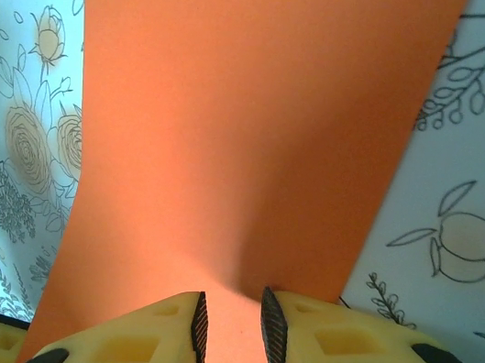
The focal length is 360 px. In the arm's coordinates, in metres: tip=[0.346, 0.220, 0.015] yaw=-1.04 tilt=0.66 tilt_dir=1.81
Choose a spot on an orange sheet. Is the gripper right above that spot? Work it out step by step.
Orange sheet: at (257, 79)
Going straight down, the gripper lands at: (244, 302)
Gap right in the picture ≈ 0.005 m
Gap up in the picture ≈ 0.058 m
Picture right, in the arm's axes = (cos(yaw), sin(yaw)) = (cos(-1.04), sin(-1.04)) = (0.506, -0.862)
Picture up, in the arm's axes = (-sin(yaw), cos(yaw)) = (0.862, 0.506)
Move = gap right · picture right + gap up · picture up = 0.005 · (0.506, -0.862) + 0.058 · (0.862, 0.506) = (0.053, 0.025) m
Target = tip + move = (0.346, 0.220) + (0.053, 0.025) = (0.399, 0.245) m
Distance to move = √(0.053² + 0.025²) = 0.059 m
Lined up (within 0.02 m)? 0.059 ≥ 0.02, so no
